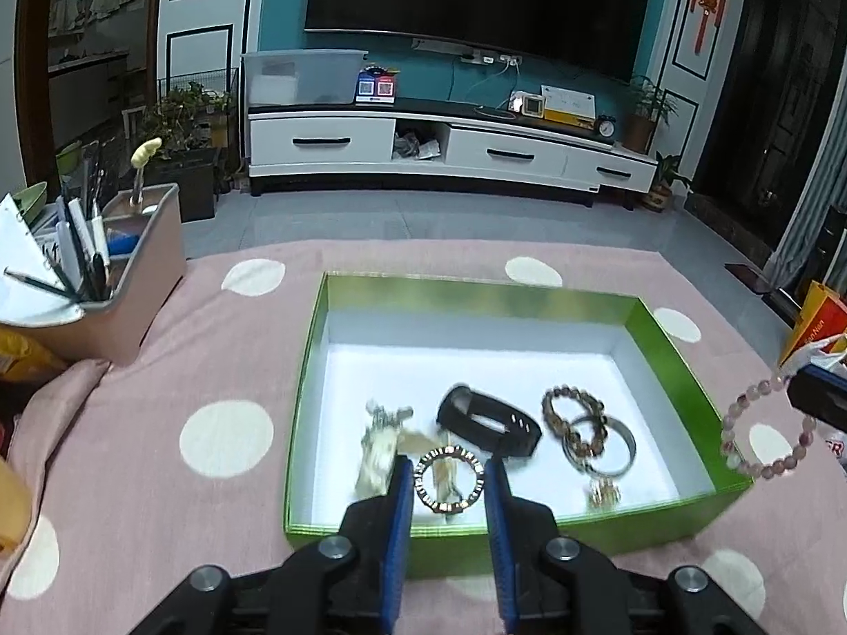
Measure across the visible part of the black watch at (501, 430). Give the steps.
Real span ~ 7.1 cm
Endpoints: (442, 401), (535, 447)
Apparent span = sqrt((535 - 442)**2 + (447 - 401)**2) = 104 px
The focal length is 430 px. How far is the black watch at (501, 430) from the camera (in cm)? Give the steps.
Distance = focal length * real span / apparent span = 430 * 7.1 / 104 = 29.4 cm
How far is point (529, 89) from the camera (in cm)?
180.9
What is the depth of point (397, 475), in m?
0.110
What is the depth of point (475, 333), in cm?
36.2
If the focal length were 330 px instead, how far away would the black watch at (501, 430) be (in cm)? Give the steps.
Distance = focal length * real span / apparent span = 330 * 7.1 / 104 = 22.5 cm
